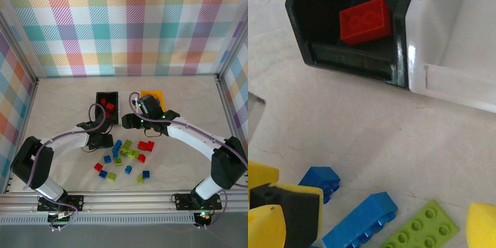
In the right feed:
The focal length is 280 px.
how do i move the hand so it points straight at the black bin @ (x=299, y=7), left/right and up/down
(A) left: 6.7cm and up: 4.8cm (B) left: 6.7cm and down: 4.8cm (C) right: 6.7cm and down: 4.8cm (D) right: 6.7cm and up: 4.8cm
A
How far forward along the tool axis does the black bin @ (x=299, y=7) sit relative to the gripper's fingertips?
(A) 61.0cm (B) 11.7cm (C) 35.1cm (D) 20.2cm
D
